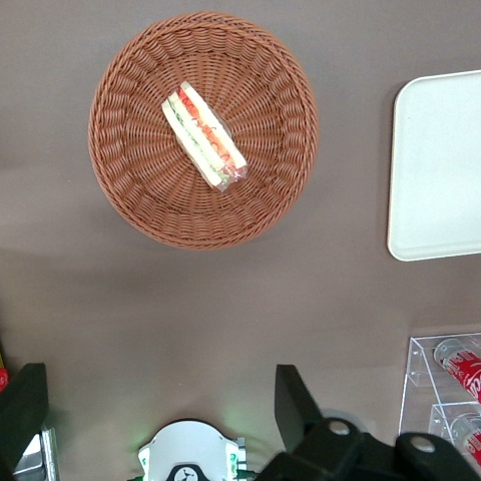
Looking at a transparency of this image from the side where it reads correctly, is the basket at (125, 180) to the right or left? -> left
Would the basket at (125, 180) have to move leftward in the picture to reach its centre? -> no
